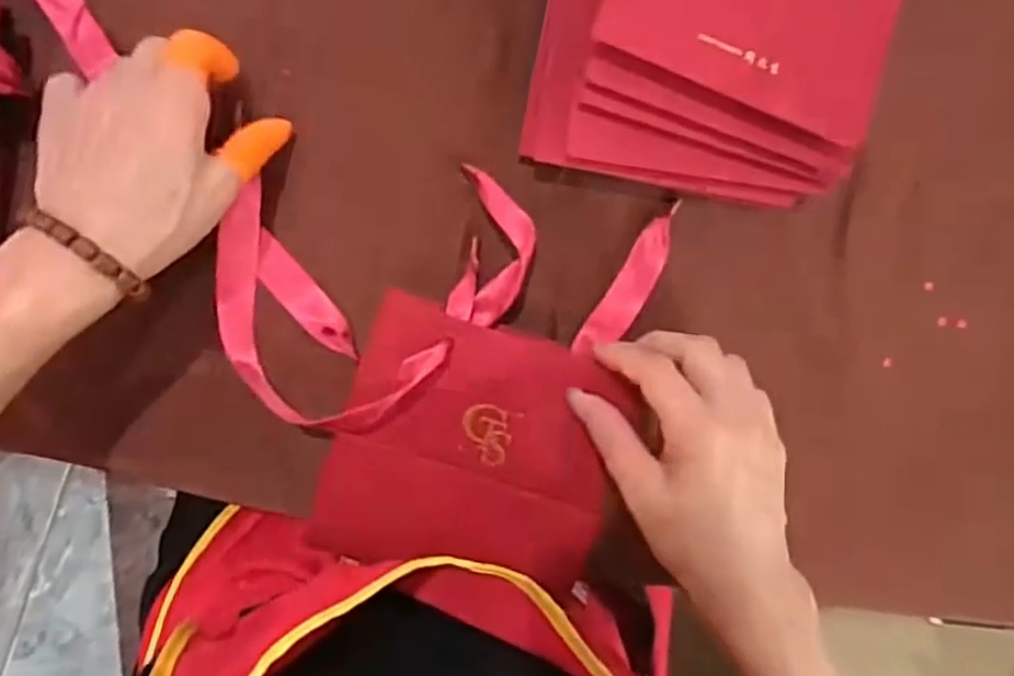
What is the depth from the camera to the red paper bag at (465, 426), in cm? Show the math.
Opposite edges: (333, 434), (643, 432)
Real size parallel to the image plane ≈ 15.2 cm
Apparent size = sqrt((643 - 333)^2 + (434 - 432)^2) = 310 px
Focal length ≈ 720 px
Depth = focal length * real size / apparent size = 720 * 15.2 / 310 = 35.3 cm
